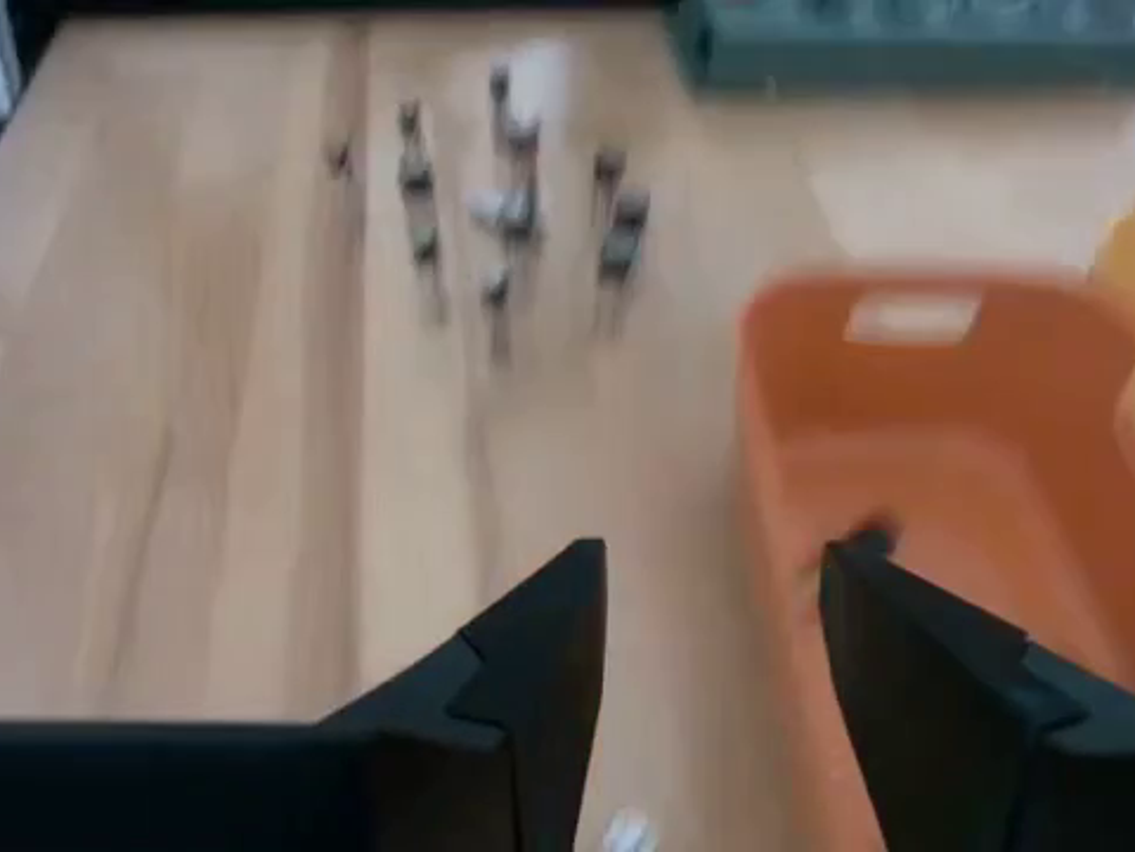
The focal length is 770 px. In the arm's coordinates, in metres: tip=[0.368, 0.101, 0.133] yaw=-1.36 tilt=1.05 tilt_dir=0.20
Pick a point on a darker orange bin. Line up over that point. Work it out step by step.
Darker orange bin: pixel (932, 382)
Going straight down, the gripper lands at: (675, 810)
Error right in the picture ~ 0.102 m
Error up in the picture ~ 0.147 m
Picture right, in the arm's axes = (cos(yaw), sin(yaw)) = (cos(-1.36), sin(-1.36)) = (0.209, -0.978)
Picture up, in the arm's axes = (-sin(yaw), cos(yaw)) = (0.978, 0.209)
Move = error right * picture right + error up * picture up = 0.102 * (0.209, -0.978) + 0.147 * (0.978, 0.209) = (0.165, -0.069) m
New position = tip + move = (0.368, 0.101) + (0.165, -0.069) = (0.533, 0.032) m
Length of the move = sqrt(0.165**2 + (-0.069)**2) = 0.179 m
Lined up before the move (within 0.02 m)? 0.179 >= 0.02, so no
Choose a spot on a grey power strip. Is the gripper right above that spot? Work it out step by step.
Grey power strip: pixel (753, 46)
Going straight down, the gripper lands at: (675, 810)
Error right in the picture ~ 0.055 m
Error up in the picture ~ 0.404 m
Picture right, in the arm's axes = (cos(yaw), sin(yaw)) = (cos(-1.36), sin(-1.36)) = (0.209, -0.978)
Picture up, in the arm's axes = (-sin(yaw), cos(yaw)) = (0.978, 0.209)
Move = error right * picture right + error up * picture up = 0.055 * (0.209, -0.978) + 0.404 * (0.978, 0.209) = (0.407, 0.031) m
New position = tip + move = (0.368, 0.101) + (0.407, 0.031) = (0.775, 0.132) m
Length of the move = sqrt(0.407**2 + 0.031**2) = 0.408 m
Lined up (within 0.02 m)? 0.408 >= 0.02, so no
